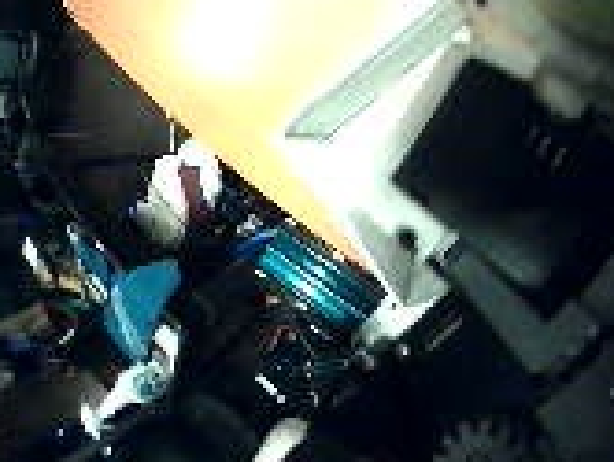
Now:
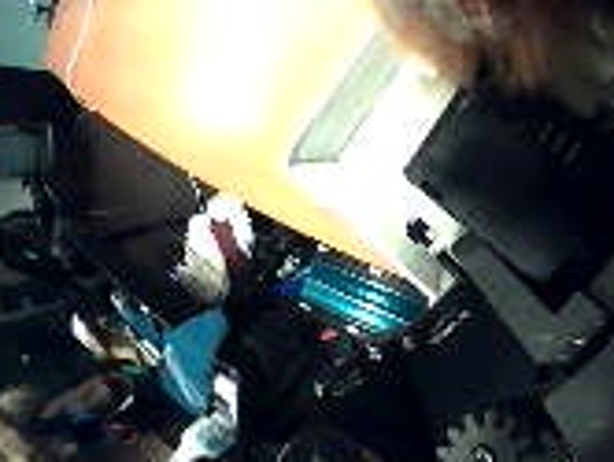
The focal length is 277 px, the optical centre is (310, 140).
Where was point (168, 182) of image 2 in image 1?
[142, 112]
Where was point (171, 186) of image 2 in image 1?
[145, 117]
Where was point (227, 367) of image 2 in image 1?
[172, 319]
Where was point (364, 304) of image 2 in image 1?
[315, 282]
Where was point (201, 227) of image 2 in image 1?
[170, 169]
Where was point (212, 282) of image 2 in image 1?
[169, 227]
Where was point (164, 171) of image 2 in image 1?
[140, 100]
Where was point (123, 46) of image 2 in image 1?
out of view
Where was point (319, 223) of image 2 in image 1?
[294, 198]
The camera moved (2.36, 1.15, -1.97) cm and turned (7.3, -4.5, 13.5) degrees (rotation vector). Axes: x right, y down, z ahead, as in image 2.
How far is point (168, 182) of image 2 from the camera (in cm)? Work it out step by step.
In image 1: (142, 112)
Lens distortion: too large to triangulate
Depth by eye: about 195.2 cm
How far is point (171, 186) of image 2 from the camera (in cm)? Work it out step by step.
In image 1: (145, 117)
Lens distortion: too large to triangulate
Depth by eye: about 192.9 cm
